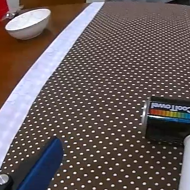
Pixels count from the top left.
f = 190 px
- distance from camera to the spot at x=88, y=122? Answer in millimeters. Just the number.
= 335
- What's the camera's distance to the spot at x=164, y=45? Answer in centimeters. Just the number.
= 47.1
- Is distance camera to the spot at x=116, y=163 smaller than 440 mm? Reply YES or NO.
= YES
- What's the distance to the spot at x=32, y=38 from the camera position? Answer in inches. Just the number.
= 24.6
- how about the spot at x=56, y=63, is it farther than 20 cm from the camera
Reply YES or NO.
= YES
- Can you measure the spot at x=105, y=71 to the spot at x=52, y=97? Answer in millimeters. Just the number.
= 130
